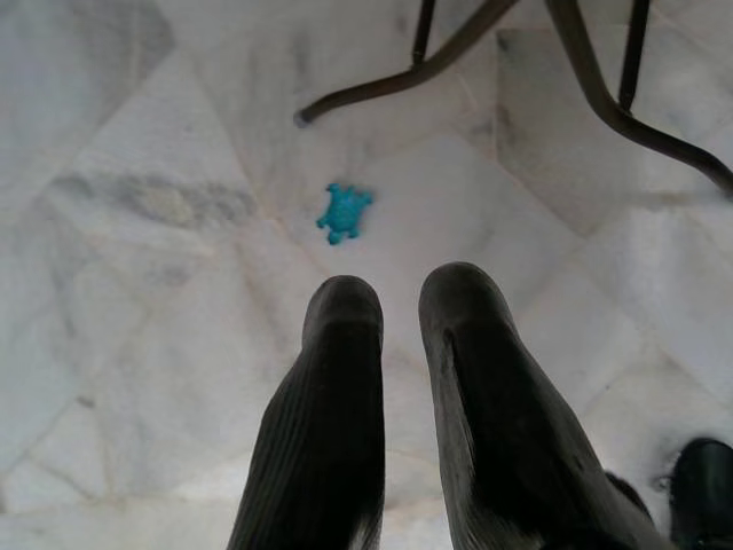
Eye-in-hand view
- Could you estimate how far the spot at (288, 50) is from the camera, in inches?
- About 31.8 in
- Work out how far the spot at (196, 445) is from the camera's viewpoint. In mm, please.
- About 768 mm
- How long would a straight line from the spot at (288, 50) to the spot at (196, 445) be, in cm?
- About 66.9 cm
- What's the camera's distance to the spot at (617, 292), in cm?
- About 65.1 cm
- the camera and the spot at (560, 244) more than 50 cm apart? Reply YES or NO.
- YES
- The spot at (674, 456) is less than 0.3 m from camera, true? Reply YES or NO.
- NO
